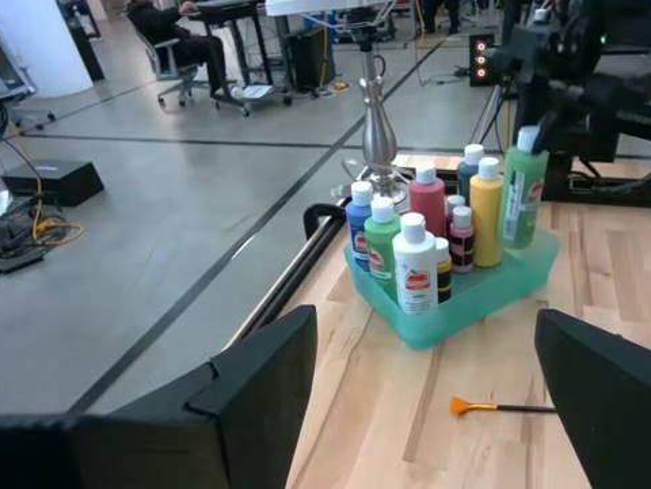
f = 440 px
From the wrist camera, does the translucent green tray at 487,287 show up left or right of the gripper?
right
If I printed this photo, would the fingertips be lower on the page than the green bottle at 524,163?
Yes
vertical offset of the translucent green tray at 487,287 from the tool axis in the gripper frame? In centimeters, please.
down: 15.4
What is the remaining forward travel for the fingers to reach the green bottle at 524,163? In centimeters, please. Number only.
39.8
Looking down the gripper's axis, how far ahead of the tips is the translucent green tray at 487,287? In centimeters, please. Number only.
35.1
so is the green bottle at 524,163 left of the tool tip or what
No
